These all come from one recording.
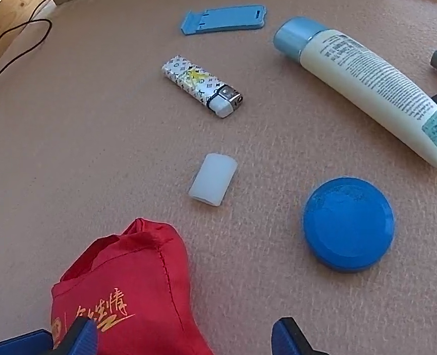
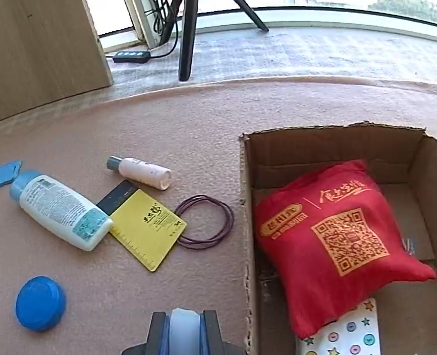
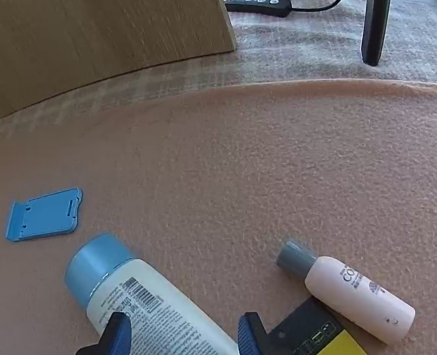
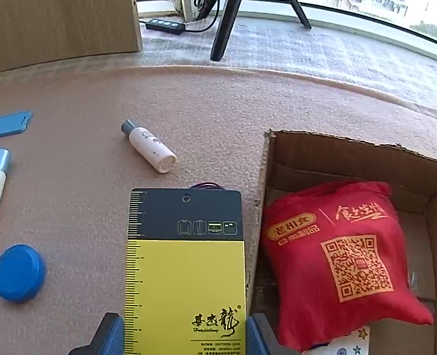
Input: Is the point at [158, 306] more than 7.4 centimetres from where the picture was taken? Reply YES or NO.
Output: YES
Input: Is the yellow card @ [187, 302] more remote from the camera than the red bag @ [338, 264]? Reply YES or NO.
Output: NO
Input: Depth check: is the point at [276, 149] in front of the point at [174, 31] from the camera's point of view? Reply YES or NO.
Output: YES
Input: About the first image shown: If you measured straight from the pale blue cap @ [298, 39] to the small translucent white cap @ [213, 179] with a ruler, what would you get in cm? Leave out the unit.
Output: 11.8
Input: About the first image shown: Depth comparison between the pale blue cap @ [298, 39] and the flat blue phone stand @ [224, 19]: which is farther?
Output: flat blue phone stand
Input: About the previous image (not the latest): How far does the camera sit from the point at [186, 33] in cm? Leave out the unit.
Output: 24.8
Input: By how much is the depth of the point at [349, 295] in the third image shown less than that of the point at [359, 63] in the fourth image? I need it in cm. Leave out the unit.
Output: 28.2
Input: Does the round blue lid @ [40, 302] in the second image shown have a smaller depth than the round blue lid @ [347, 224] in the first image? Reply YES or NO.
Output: NO
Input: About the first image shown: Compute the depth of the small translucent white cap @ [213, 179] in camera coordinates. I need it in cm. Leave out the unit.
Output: 18.4
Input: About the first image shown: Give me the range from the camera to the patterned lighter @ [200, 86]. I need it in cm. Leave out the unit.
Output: 22.5
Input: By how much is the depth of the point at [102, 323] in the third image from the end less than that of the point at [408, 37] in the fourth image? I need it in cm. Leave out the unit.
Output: 24.2
